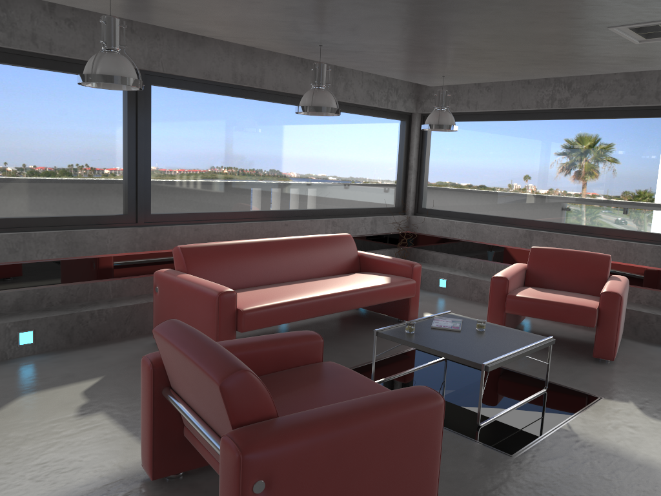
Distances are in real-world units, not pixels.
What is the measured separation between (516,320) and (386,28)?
3419mm

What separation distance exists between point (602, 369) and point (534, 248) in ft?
5.35

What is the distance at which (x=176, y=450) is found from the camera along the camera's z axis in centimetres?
294

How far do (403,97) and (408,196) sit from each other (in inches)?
56.7

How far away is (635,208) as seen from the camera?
649 centimetres

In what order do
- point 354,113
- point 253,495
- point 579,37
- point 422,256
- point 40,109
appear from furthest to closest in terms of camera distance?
point 422,256 → point 354,113 → point 40,109 → point 579,37 → point 253,495

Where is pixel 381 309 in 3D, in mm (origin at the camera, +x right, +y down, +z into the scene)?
(565, 687, 6383)

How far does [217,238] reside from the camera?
619cm

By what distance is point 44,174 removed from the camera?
197 inches

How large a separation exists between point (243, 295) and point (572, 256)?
3479mm

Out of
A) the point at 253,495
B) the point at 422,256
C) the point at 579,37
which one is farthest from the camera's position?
the point at 422,256

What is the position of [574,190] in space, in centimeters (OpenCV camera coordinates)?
(297, -70, 696)

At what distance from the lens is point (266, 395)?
88.5 inches

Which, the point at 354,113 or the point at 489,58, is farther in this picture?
the point at 354,113

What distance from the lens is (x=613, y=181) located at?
664 centimetres

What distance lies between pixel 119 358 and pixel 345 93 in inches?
169

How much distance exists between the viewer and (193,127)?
19.6ft

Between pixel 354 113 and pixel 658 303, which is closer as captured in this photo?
pixel 658 303

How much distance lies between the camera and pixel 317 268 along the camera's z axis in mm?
6076

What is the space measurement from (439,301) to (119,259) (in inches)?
155

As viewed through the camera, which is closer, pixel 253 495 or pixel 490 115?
pixel 253 495

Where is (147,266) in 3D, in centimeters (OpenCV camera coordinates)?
(-181, 18, 566)

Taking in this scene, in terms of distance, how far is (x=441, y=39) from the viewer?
4.33 metres
